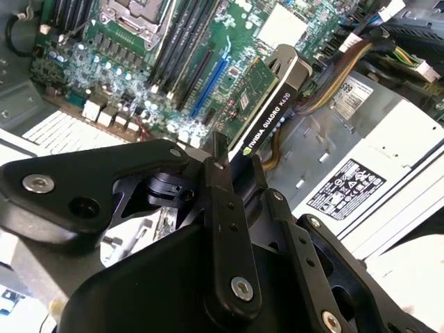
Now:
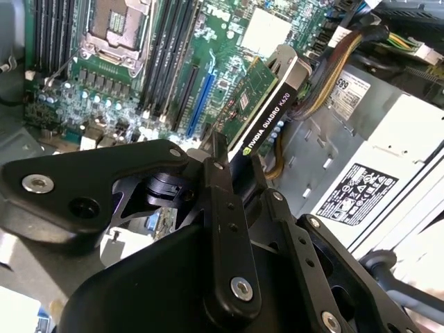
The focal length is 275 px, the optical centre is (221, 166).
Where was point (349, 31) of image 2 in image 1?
[360, 39]
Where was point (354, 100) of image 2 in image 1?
[356, 103]
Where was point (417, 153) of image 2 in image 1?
[406, 158]
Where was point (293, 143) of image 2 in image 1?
[291, 139]
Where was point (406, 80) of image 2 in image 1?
[405, 92]
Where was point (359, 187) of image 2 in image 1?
[350, 183]
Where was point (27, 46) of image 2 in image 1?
[46, 0]
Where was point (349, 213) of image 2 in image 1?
[337, 207]
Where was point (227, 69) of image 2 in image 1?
[240, 58]
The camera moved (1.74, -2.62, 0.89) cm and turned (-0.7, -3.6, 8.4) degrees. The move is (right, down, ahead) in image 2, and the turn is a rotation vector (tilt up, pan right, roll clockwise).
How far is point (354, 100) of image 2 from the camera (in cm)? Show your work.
In image 1: (356, 103)
Lens distortion: small
With the camera's turn undone = (356, 103) rotated by (0.7, 3.6, -8.4) degrees = (367, 76)
Disparity in y = 76 - 100 = -24 px
Pixels from centre = 76 - 166 = -90 px
Depth = (focal length * move down - pixels from centre * move ahead) / disparity = (275 * (-2.62) - (-90) * 0.89) / (-24) = (-720.5 - (-80.1)) / (-24) = -640.4 / (-24) = 26.7 cm
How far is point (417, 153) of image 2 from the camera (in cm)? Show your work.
In image 1: (406, 158)
Lens distortion: small
With the camera's turn undone = (406, 158) rotated by (0.7, 3.6, -8.4) degrees = (429, 125)
Disparity in y = 125 - 153 = -28 px
Pixels from centre = 125 - 166 = -41 px
Depth = (focal length * move down - pixels from centre * move ahead) / disparity = (275 * (-2.62) - (-41) * 0.89) / (-28) = (-720.5 - (-36.49)) / (-28) = -684.01 / (-28) = 24.4 cm
